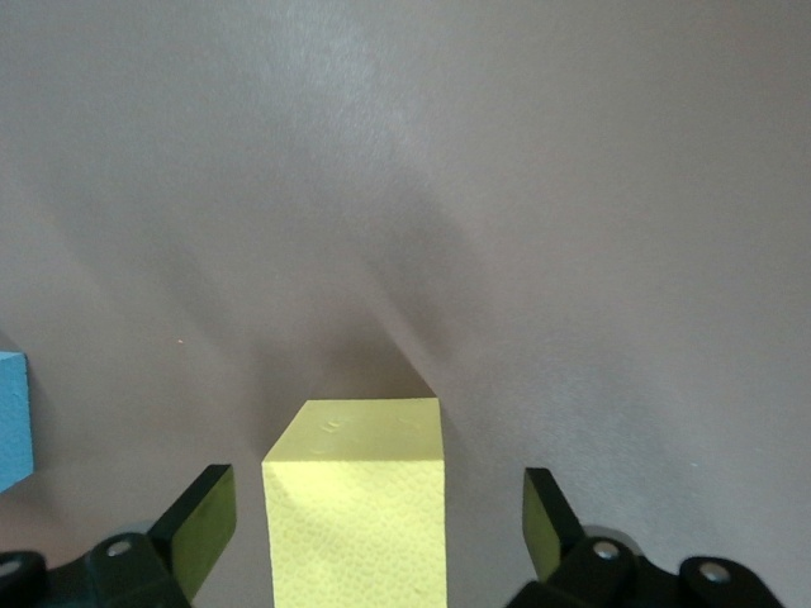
- If you cut the photo vertically between the yellow block at pixel x=352, y=474 and the light blue block at pixel x=15, y=417, would the light blue block at pixel x=15, y=417 be on the right-hand piece?
A: no
B: yes
- A
- As seen from the camera, a string stretched from the light blue block at pixel x=15, y=417 to the gripper would run in which direction, left or right?
A: left
B: right
- B
